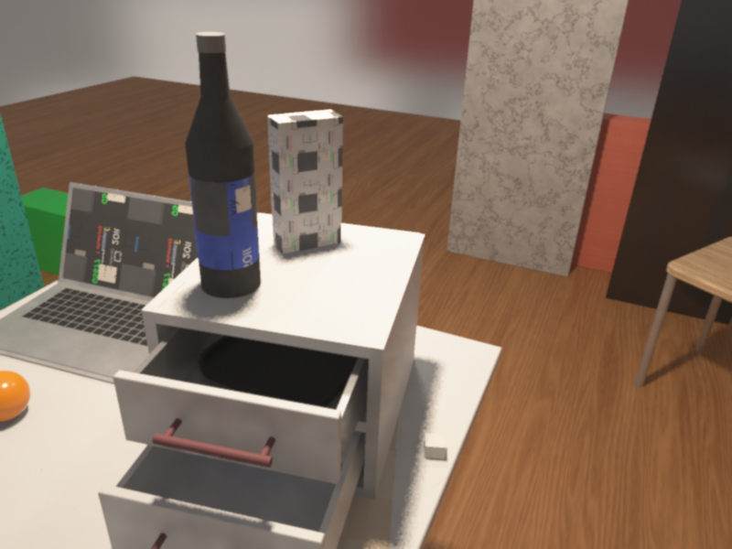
- Depth estimate for the bottle at 222,181, please. No need to be exact. Write numbers in words.
- sixty-eight centimetres
- How far do you reckon the block at 435,446 is from the bottle at 222,181? No need to be exact. Write numbers in words.
- forty-five centimetres
- For this image, is the camera closer to the box at 306,179 or not, when compared with the laptop at 103,283?
- yes
